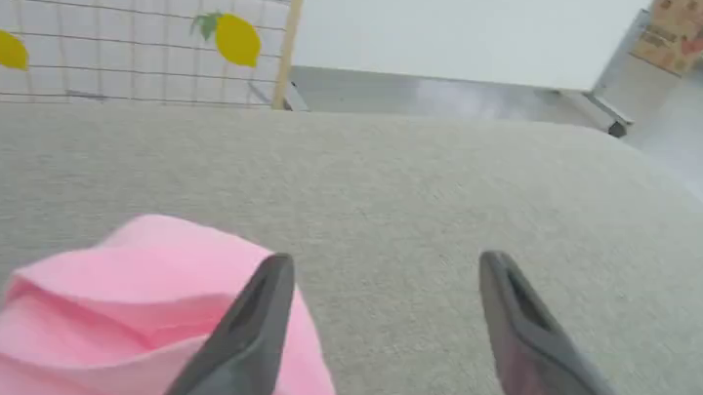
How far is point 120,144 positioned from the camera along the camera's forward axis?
12.16 inches

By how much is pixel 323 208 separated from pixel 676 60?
283.1 cm

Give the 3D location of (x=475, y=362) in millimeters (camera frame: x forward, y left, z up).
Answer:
(242, -64, -85)

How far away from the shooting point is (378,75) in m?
1.273

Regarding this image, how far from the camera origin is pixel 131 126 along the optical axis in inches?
12.99

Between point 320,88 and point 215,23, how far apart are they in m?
0.428

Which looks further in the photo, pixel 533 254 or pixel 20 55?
pixel 20 55

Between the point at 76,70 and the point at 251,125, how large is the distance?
569 mm

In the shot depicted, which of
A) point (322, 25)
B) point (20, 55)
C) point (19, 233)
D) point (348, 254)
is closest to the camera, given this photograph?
point (19, 233)

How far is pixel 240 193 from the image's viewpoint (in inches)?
11.69

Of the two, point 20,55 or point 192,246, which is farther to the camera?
point 20,55

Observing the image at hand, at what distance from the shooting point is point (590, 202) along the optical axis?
1.395 feet

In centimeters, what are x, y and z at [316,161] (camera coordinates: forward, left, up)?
(35.2, 2.5, 2.6)

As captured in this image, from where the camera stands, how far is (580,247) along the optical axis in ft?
1.178

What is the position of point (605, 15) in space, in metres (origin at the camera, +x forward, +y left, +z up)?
(1.443, -0.758, 0.546)

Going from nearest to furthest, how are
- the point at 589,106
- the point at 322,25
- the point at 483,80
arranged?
the point at 322,25, the point at 483,80, the point at 589,106

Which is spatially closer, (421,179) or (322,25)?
(421,179)

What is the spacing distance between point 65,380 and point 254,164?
0.645ft

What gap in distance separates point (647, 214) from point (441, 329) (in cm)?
30.2

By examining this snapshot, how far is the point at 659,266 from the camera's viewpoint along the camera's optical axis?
14.64 inches

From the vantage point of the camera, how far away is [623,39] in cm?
153.4

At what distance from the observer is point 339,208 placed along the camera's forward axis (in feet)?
1.022

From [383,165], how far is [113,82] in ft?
2.096
